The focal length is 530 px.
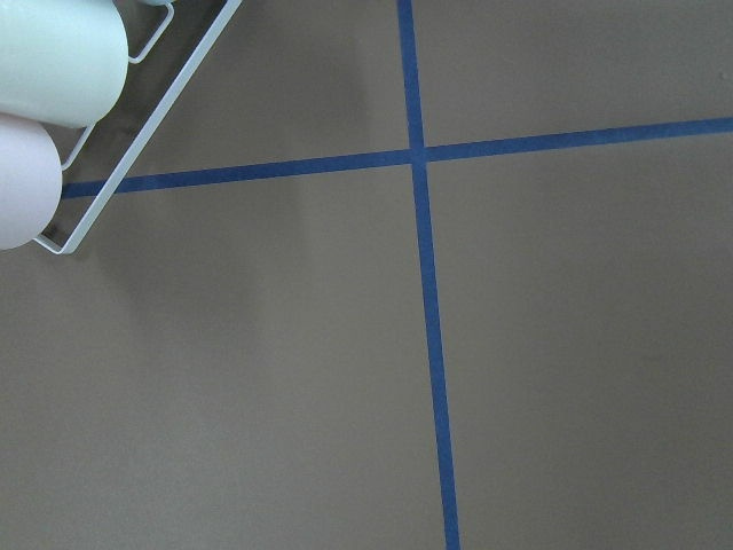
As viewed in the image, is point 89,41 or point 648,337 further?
point 648,337

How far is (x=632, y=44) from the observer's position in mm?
352

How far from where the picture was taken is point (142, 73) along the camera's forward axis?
358mm

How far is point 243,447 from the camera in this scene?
376 millimetres

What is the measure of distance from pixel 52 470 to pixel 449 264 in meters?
0.318

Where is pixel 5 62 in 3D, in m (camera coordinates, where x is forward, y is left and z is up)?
(0.227, 0.155, 0.093)

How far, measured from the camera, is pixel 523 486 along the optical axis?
1.224 ft

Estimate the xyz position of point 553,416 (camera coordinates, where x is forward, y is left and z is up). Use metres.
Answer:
(0.370, -0.129, -0.096)

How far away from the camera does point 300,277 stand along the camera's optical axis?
36.7 cm

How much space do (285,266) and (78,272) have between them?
145mm

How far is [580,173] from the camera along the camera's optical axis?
358mm

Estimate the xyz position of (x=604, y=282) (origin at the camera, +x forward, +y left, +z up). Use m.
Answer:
(0.363, -0.161, -0.003)

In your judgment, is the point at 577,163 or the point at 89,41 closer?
the point at 89,41

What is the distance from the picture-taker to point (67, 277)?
1.215 ft

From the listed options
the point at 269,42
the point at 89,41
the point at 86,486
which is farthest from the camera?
the point at 86,486

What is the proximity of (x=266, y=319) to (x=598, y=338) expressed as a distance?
0.751 feet

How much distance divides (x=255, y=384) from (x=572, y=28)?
1.056 ft

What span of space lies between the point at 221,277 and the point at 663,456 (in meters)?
0.331

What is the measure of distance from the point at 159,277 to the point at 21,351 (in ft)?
0.371

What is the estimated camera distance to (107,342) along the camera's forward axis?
373 millimetres

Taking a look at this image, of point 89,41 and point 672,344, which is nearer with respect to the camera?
point 89,41

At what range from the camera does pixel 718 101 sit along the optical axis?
35.3cm

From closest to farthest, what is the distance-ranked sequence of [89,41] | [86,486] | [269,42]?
[89,41] < [269,42] < [86,486]
